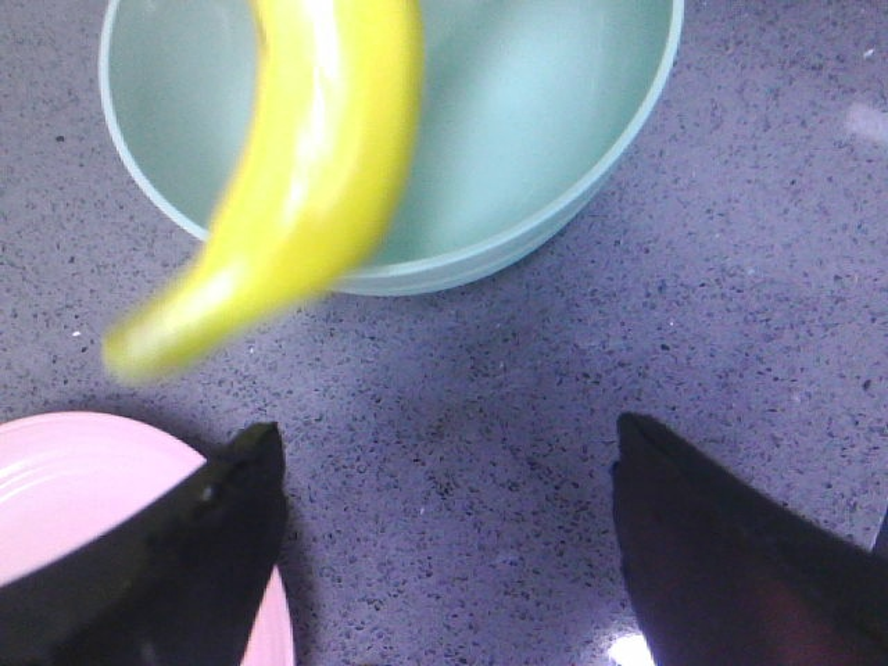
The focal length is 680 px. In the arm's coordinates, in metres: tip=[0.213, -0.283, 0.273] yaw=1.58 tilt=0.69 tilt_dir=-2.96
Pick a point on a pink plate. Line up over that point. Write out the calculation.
Pink plate: pixel (78, 471)
Where the gripper would land: (485, 521)
Error right in the picture: about -0.161 m
Error up in the picture: about 0.015 m
Picture right, in the arm's axes = (cos(yaw), sin(yaw)) = (cos(1.58), sin(1.58)) = (-0.009, 1.000)
Picture up, in the arm's axes = (-sin(yaw), cos(yaw)) = (-1.000, -0.009)
Move = error right * picture right + error up * picture up = -0.161 * (-0.009, 1.000) + 0.015 * (-1.000, -0.009) = (-0.014, -0.161) m
Target = tip + move = (0.213, -0.283) + (-0.014, -0.161) = (0.199, -0.444) m
Distance to move = sqrt((-0.014)^2 + (-0.161)^2) = 0.162 m
Lined up before the move (within 0.02 m)? 0.162 >= 0.02, so no
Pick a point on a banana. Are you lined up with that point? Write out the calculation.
Banana: pixel (312, 193)
Where the gripper would land: (485, 521)
Error right in the picture: about -0.033 m
Error up in the picture: about 0.067 m
Picture right, in the arm's axes = (cos(yaw), sin(yaw)) = (cos(1.58), sin(1.58)) = (-0.009, 1.000)
Picture up, in the arm's axes = (-sin(yaw), cos(yaw)) = (-1.000, -0.009)
Move = error right * picture right + error up * picture up = -0.033 * (-0.009, 1.000) + 0.067 * (-1.000, -0.009) = (-0.067, -0.034) m
Target = tip + move = (0.213, -0.283) + (-0.067, -0.034) = (0.146, -0.317) m
Distance to move = sqrt((-0.067)^2 + (-0.034)^2) = 0.075 m
Lined up (within 0.02 m)? 0.075 >= 0.02, so no
